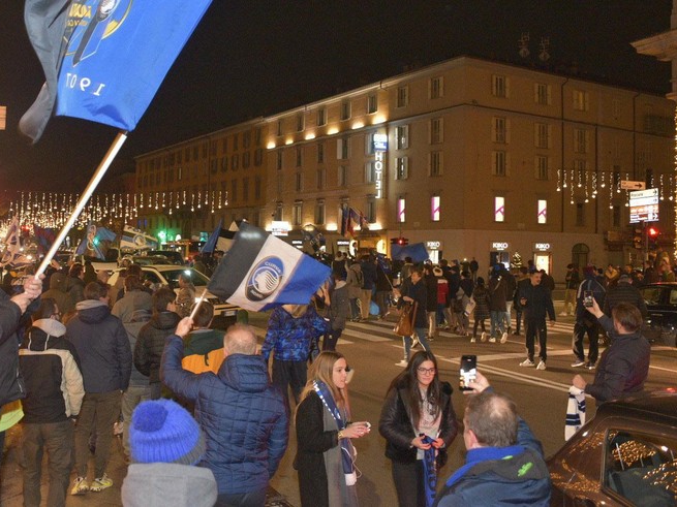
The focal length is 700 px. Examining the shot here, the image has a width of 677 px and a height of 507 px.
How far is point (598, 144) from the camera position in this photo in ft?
175

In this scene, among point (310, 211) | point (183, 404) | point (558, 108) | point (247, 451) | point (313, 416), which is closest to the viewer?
point (247, 451)

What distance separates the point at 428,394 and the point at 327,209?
182 feet

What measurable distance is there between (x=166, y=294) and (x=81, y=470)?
186 centimetres

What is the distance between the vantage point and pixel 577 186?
52956 millimetres

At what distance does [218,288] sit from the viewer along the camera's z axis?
4997mm

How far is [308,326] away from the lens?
819 cm

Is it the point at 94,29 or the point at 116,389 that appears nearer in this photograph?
the point at 94,29

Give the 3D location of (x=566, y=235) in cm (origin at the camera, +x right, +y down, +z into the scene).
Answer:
(1669, -129, 5228)

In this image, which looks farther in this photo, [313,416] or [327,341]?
[327,341]

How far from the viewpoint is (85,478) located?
618 cm

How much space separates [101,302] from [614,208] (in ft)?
178

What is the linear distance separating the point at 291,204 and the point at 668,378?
2126 inches

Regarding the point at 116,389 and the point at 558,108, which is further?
the point at 558,108

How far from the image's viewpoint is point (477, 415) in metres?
3.19

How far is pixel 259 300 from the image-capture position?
526cm

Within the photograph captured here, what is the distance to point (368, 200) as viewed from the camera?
182 feet

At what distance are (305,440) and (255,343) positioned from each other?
1.08 metres

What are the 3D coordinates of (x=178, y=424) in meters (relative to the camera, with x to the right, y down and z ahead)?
(-0.62, 0.66, 2.66)

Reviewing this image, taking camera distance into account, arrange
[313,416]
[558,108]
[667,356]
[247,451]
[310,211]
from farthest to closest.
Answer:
[310,211] > [558,108] > [667,356] > [313,416] > [247,451]

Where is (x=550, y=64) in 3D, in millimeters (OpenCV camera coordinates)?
(15920, -14247, 53710)

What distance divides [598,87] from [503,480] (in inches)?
2173

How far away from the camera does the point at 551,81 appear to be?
50.9 metres
